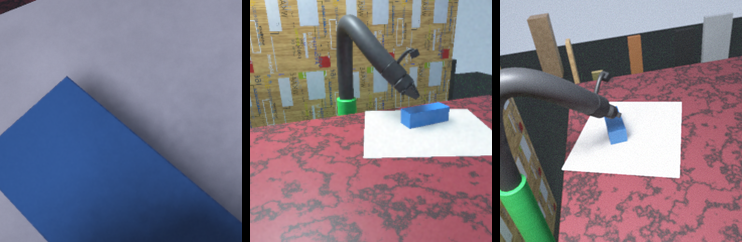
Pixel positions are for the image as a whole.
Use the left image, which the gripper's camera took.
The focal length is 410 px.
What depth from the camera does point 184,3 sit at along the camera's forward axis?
298mm

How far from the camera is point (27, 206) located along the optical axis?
193 millimetres

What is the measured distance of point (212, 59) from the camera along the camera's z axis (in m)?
0.27

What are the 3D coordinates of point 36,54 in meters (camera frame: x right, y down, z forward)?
(-0.059, -0.047, 0.303)

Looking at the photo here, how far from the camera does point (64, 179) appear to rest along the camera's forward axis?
0.20 meters

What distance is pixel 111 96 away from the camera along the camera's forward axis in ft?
0.90

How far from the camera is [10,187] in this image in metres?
0.20

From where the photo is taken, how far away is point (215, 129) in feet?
0.82

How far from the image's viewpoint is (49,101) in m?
0.21

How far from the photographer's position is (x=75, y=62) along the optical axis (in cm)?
29.3
